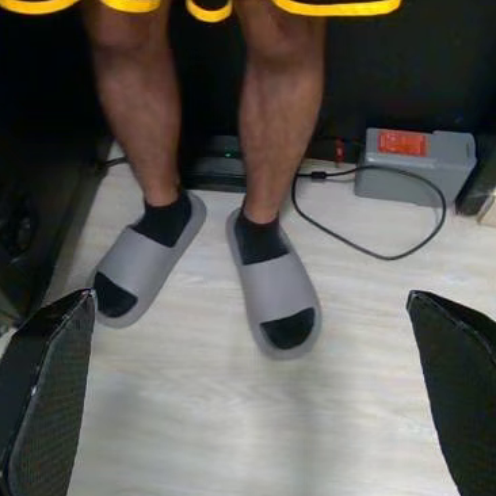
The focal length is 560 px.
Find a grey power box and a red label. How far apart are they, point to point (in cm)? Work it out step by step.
Grey power box: at (439, 156), depth ≈ 85.9 cm
Red label: at (407, 142), depth ≈ 87.3 cm
Gap across the image ≈ 5.1 cm
Depth gap = 87.3 - 85.9 = 1.4 cm
Straight-line distance = √(gap across the image² + depth gap²) = √(5.1² + 1.4²) = 5.3 cm
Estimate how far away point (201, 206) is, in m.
0.938
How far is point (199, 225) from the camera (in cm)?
93.1
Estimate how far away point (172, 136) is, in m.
0.733
